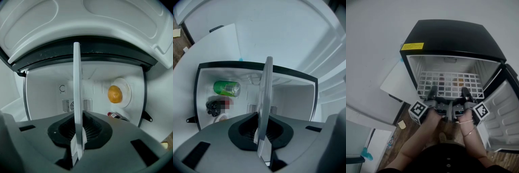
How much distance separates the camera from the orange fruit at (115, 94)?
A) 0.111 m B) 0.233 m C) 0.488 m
B) 0.233 m

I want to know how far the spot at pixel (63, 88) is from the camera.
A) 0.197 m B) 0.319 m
B) 0.319 m

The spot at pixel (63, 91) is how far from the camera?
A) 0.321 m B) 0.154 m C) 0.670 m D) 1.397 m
A) 0.321 m

